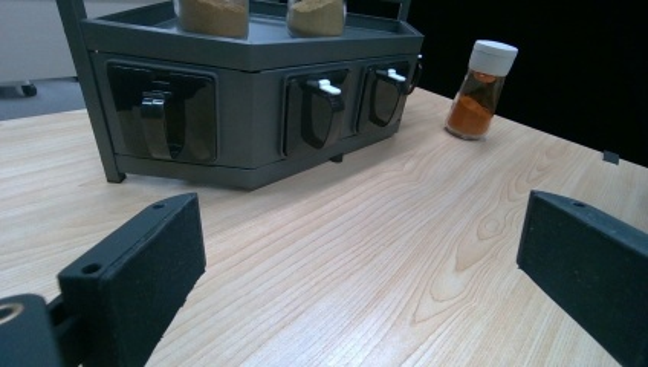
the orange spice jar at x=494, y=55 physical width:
6.4 centimeters
